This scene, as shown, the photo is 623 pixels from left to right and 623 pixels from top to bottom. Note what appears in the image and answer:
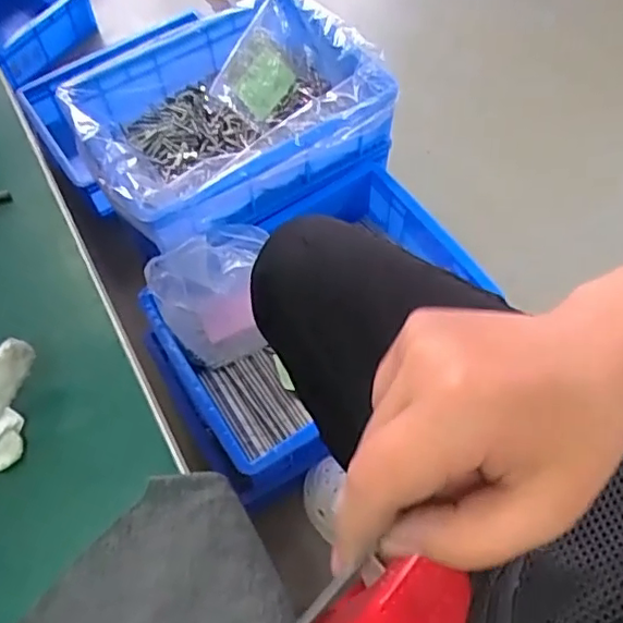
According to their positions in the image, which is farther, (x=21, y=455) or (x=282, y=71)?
(x=282, y=71)

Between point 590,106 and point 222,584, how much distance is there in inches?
57.29

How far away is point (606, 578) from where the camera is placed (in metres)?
0.286

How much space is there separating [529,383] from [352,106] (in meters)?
0.737

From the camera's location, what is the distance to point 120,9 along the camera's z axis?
1.437m

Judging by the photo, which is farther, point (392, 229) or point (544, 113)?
point (544, 113)

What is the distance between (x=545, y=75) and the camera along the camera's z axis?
133.6cm

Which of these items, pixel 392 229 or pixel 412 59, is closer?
pixel 392 229

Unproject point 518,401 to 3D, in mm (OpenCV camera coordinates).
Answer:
(60, 26, 190)

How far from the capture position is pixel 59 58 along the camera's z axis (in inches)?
49.59

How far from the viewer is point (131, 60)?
890 mm

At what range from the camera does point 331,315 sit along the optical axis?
560 millimetres

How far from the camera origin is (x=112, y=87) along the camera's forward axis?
0.909 meters

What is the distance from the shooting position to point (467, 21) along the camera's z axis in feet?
3.873

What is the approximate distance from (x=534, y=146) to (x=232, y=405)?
1.009 metres

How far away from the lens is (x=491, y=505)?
0.200 meters

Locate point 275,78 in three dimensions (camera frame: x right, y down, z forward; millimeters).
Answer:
(-53, -338, 943)

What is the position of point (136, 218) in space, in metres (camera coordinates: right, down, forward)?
(-0.216, -0.115, 0.800)

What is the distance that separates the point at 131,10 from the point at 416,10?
0.666 metres

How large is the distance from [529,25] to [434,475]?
132.7cm

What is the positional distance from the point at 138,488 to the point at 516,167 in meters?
1.476

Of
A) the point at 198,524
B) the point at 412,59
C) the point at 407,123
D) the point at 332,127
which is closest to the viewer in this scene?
the point at 198,524

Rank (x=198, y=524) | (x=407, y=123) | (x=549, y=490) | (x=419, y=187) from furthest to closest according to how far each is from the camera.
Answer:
(x=419, y=187), (x=407, y=123), (x=198, y=524), (x=549, y=490)
